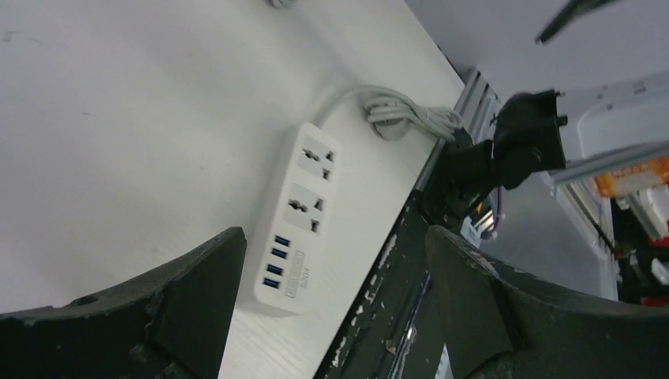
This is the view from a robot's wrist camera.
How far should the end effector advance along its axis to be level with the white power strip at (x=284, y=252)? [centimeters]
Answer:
4.2 centimeters in the pointing direction.
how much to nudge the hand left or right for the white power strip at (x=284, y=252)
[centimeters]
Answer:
3.8 centimeters to the left, approximately.
